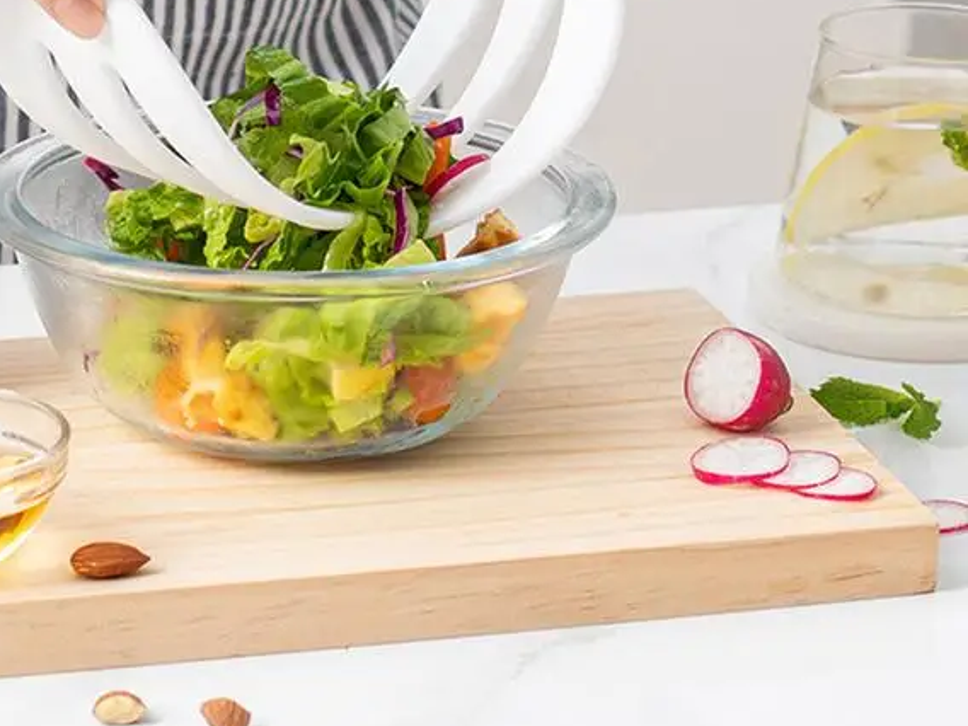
<question>Can the hand, opened 2 inches, get around the sliced radish at pixel (x=737, y=382)? Reply YES or NO.</question>
<answer>YES</answer>
<question>What distance is there between the wooden cutting board at pixel (x=345, y=532) and the sliced radish at pixel (x=737, y=382)? Roughly is fine.</question>
<answer>Approx. 6 inches</answer>
<question>What depth would a depth sensor at the camera report for the sliced radish at pixel (x=737, y=382)? Roughly is fine.</question>
<answer>Approx. 46 inches</answer>
